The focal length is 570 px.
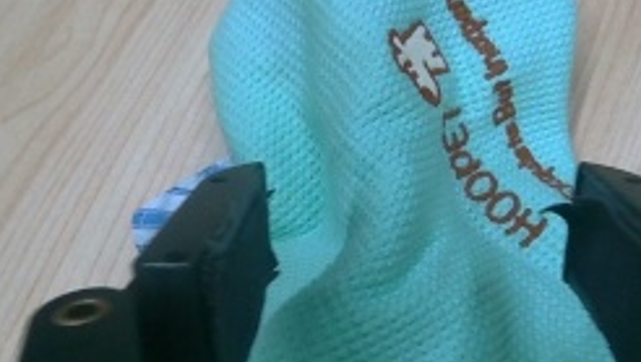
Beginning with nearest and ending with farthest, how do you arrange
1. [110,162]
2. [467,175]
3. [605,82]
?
[467,175], [605,82], [110,162]

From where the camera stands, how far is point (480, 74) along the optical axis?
0.153m

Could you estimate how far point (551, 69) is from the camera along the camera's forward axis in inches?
6.21

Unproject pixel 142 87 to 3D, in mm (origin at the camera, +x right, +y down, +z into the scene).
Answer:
(-60, -32, 201)

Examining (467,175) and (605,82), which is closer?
(467,175)

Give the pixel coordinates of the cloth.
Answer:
(420, 240)

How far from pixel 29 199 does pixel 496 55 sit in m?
0.153

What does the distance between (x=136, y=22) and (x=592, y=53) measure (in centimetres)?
15.7

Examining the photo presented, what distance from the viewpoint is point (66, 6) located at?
220 millimetres

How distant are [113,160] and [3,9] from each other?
8.2 cm

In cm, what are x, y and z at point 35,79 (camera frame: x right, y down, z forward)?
(-9.9, -3.5, 21.0)

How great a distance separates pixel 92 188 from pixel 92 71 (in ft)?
0.146

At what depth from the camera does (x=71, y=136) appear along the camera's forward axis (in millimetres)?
199

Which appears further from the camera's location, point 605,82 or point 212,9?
point 212,9

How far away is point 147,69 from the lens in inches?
8.02

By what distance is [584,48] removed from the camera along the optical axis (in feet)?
0.573

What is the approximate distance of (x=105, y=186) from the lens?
19.0cm

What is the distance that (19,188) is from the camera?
0.638ft
